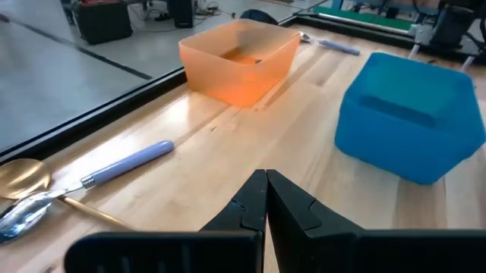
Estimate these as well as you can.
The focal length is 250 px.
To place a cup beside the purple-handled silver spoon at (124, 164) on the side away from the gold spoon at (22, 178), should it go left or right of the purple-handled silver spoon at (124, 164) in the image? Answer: Right.
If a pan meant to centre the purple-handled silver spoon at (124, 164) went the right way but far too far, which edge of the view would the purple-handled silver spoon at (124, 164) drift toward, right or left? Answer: Right.
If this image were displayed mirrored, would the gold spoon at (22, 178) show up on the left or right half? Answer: Right.
